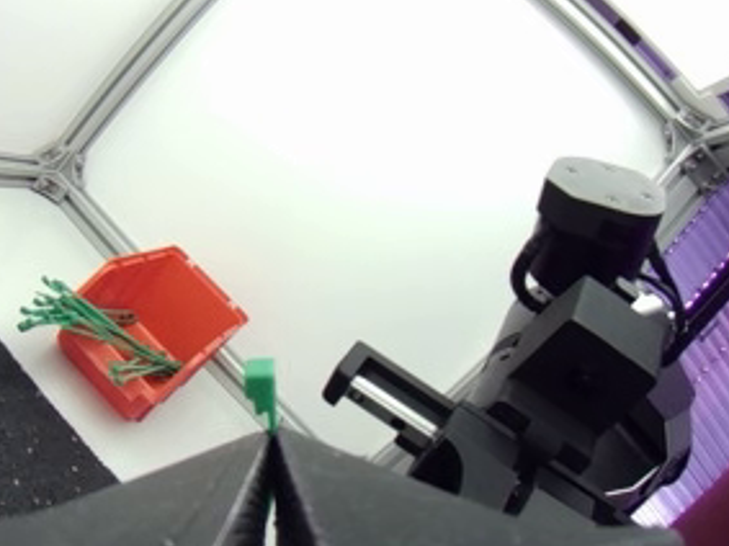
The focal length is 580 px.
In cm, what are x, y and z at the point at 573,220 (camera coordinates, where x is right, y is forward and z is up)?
(9.3, 24.6, 2.3)

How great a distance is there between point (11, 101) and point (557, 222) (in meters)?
0.748

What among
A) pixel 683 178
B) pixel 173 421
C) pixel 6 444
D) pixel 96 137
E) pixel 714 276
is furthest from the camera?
pixel 714 276

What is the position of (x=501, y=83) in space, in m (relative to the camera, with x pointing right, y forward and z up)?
(0.206, 0.812, 0.274)

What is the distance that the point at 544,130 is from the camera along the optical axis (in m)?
0.812

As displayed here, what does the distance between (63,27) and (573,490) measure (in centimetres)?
78.1

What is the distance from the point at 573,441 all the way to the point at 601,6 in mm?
737

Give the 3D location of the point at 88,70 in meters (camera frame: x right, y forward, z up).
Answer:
(-0.409, 0.780, 0.314)

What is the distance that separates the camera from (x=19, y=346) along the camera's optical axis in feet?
1.734

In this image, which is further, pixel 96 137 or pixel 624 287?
pixel 96 137

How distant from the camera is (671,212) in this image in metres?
0.767

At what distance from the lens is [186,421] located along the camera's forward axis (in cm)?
68.8

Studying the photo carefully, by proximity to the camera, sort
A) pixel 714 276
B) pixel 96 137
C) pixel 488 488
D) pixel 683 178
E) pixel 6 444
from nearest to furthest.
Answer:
pixel 488 488
pixel 6 444
pixel 683 178
pixel 96 137
pixel 714 276

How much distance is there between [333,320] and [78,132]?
50.7 centimetres

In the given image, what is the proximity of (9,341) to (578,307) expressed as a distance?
0.548 meters

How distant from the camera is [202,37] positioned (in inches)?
33.14

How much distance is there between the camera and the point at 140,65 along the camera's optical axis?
0.825 meters

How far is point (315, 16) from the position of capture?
2.707ft

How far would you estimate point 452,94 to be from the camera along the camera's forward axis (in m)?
0.820

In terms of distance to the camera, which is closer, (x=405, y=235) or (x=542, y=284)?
(x=542, y=284)

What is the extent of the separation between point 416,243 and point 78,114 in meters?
0.571

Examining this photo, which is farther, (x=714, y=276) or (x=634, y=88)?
(x=714, y=276)

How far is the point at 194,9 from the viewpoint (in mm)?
815
